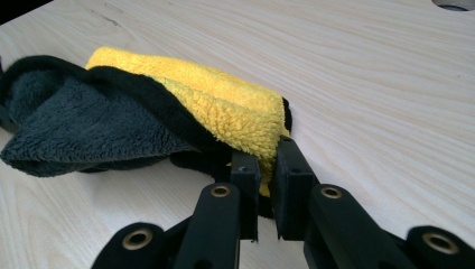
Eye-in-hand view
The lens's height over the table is 6.6 in.
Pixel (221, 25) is 0.0 in above the table.
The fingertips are 2.8 in off the table.
